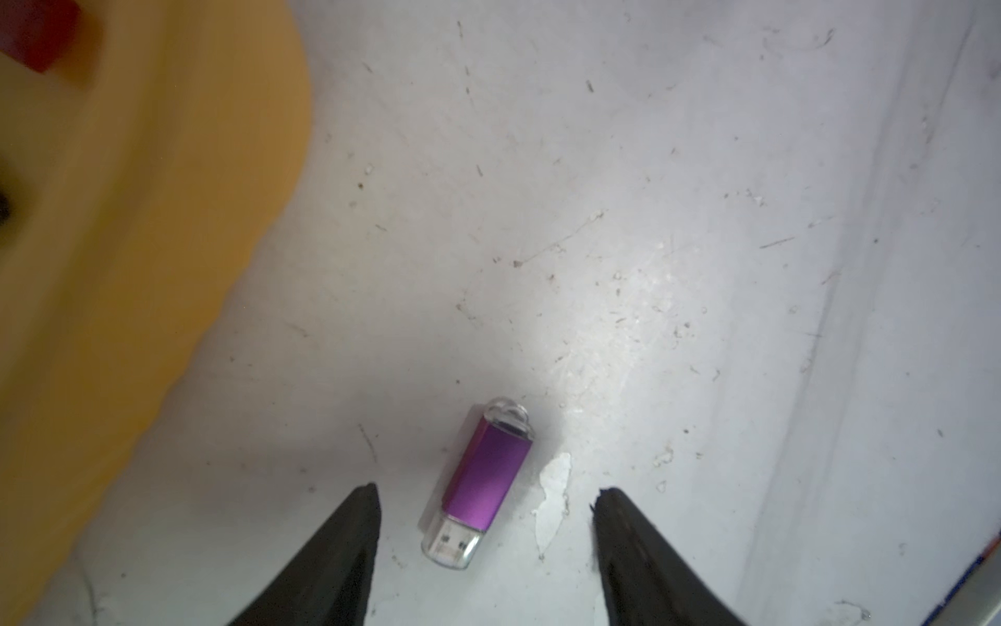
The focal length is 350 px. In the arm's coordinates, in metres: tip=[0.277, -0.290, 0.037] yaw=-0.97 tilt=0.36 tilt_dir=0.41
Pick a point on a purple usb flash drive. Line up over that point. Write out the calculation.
Purple usb flash drive: pixel (498, 446)
Going straight down, the gripper lands at: (491, 480)
Offset right in the picture ≈ 0.002 m
Offset up in the picture ≈ 0.011 m
Picture right, in the arm's axes = (cos(yaw), sin(yaw)) = (cos(-0.97), sin(-0.97)) = (0.565, -0.825)
Picture up, in the arm's axes = (-sin(yaw), cos(yaw)) = (0.825, 0.565)
Move = offset right * picture right + offset up * picture up = 0.002 * (0.565, -0.825) + 0.011 * (0.825, 0.565) = (0.010, 0.005) m
Target = tip + move = (0.277, -0.290) + (0.010, 0.005) = (0.287, -0.285) m
Distance to move = sqrt(0.010^2 + 0.005^2) = 0.011 m
Lined up to begin with (within 0.02 m)? 0.011 < 0.02, so yes
